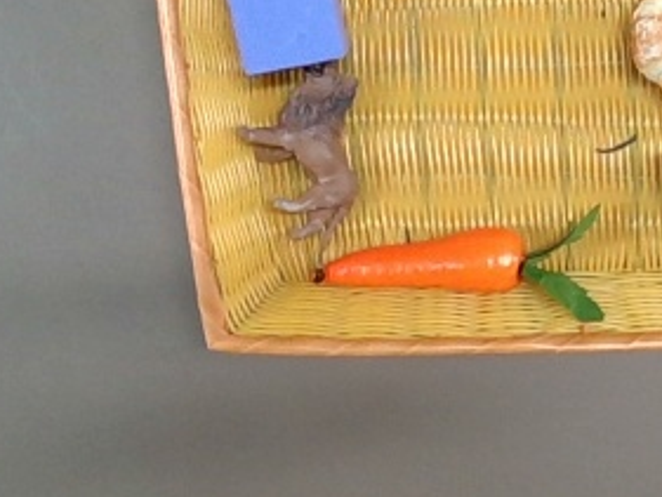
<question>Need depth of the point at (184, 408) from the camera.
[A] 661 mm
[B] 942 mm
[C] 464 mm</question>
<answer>A</answer>
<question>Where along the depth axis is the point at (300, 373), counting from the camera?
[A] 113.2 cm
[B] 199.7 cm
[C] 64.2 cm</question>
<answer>C</answer>
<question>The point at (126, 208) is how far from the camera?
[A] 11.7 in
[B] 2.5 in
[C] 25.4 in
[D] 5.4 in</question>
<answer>C</answer>
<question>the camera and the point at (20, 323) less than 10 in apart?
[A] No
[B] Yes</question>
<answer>A</answer>
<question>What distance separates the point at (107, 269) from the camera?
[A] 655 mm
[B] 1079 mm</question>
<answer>A</answer>
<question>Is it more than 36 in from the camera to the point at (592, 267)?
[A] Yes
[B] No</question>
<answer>B</answer>
